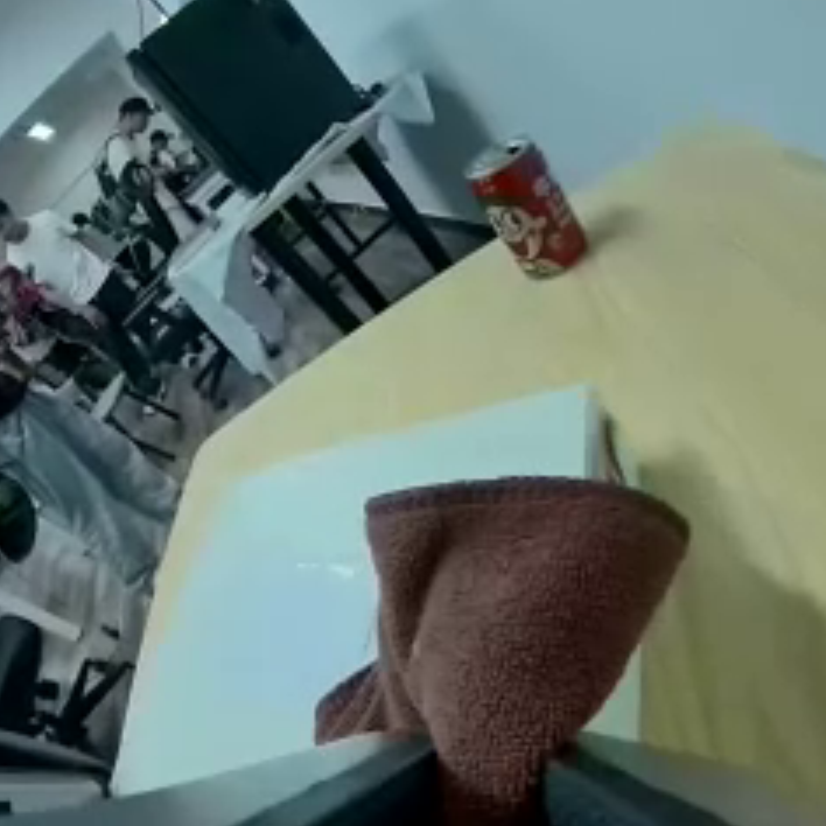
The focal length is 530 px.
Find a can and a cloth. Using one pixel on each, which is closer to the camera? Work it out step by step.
Can: at (512, 187), depth ≈ 31.0 cm
Cloth: at (519, 589), depth ≈ 10.1 cm
Compare the depths: 10.1 < 31.0
Closer to the camera: cloth
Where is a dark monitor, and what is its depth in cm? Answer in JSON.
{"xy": [250, 82], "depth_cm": 108.5}
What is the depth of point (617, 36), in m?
0.85
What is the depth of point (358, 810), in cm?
7.3
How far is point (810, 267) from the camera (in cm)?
24.2
